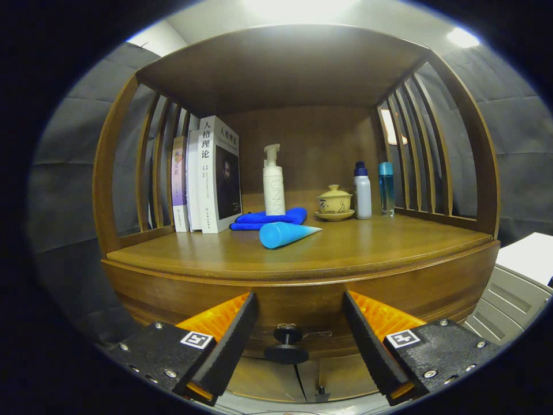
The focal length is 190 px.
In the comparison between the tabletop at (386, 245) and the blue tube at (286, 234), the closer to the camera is the tabletop.
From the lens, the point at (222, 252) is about 0.218 m away.
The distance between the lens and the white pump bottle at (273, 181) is 0.393 m.
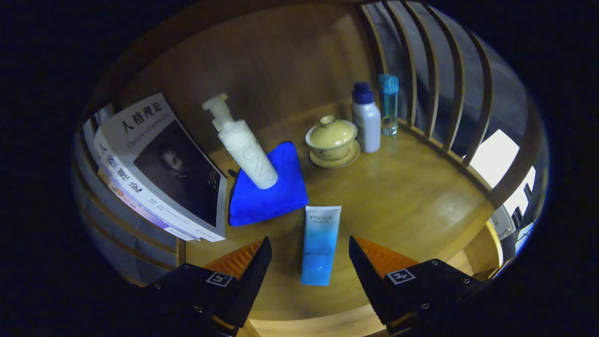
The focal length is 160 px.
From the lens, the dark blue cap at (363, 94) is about 0.199 m away.
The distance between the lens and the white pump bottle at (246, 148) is 0.204 m.
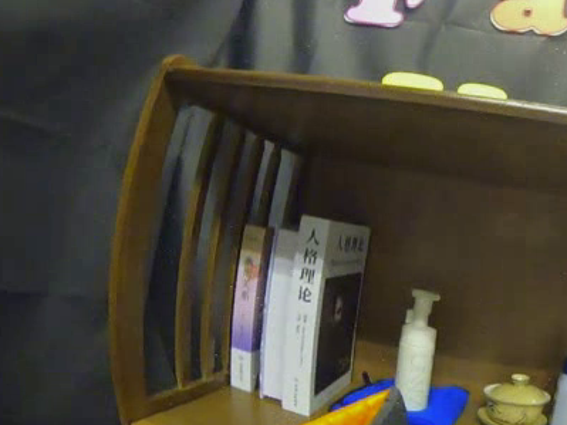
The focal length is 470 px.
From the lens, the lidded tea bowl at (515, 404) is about 0.451 m away.
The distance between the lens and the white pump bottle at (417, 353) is 0.517 m.
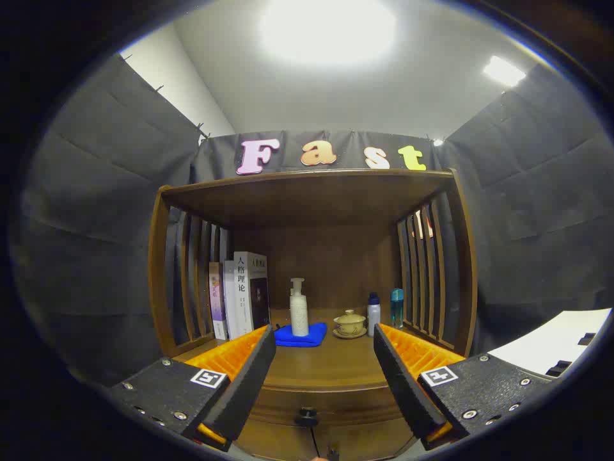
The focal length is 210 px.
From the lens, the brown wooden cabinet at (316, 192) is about 0.369 m away.
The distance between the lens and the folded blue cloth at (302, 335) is 0.472 m.
